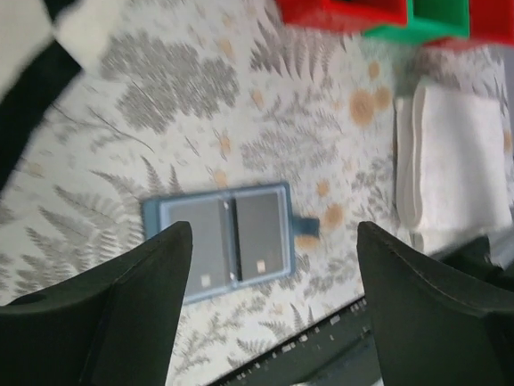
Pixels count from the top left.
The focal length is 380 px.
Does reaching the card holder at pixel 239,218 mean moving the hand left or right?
left
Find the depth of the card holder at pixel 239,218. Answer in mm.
383
